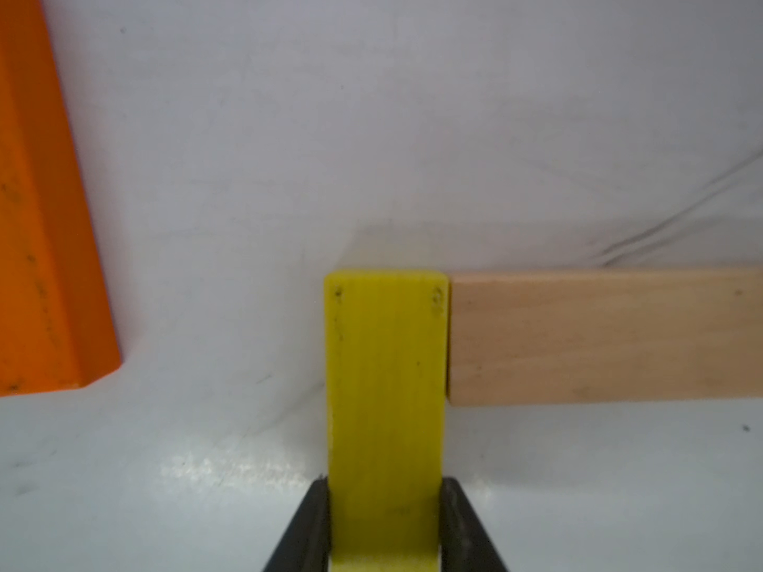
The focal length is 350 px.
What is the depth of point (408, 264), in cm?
9.2
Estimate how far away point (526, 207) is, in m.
0.090
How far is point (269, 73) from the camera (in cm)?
8.3
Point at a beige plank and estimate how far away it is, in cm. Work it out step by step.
Location: (588, 335)
Endpoints: (639, 270), (643, 400)
Span in pixels = √((643 - 639)² + (400 - 270)²) = 130 px
Physical span ≈ 3.0 cm
Depth = focal length × physical span / span in pixels = 350 × 3.0 / 130 = 8.1 cm
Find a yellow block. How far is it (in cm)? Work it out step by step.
Location: (384, 309)
Endpoints: (329, 446), (441, 446)
Span in pixels = 441 - 329 = 112 px
Physical span ≈ 2.6 cm
Depth = focal length × physical span / span in pixels = 350 × 2.6 / 112 = 8.1 cm
